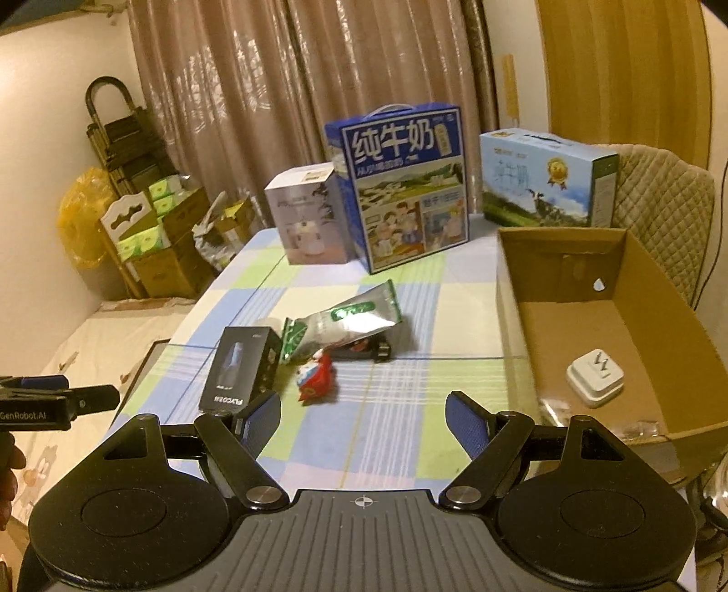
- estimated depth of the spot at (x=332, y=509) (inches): 2
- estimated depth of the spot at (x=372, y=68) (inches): 49
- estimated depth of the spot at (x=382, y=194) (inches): 21
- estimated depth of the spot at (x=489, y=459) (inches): 3
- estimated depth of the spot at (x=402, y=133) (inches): 19
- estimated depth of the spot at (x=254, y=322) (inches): 23
